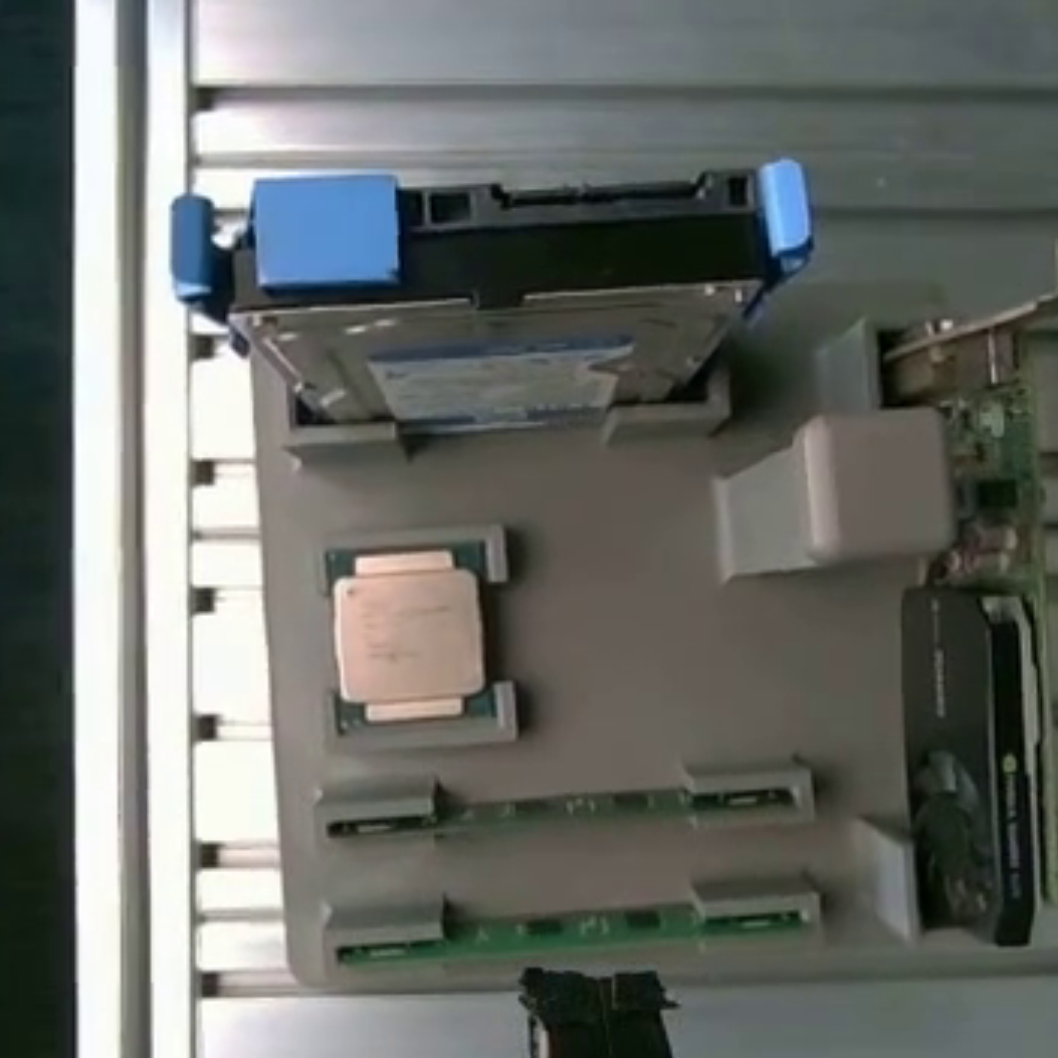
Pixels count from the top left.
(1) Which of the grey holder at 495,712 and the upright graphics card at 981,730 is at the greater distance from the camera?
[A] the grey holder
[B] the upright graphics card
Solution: [A] the grey holder
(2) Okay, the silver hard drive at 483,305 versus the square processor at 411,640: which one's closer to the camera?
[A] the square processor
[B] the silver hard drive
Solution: [B] the silver hard drive
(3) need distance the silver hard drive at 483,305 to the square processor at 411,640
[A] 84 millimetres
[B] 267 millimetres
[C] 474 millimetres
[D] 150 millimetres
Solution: [D] 150 millimetres
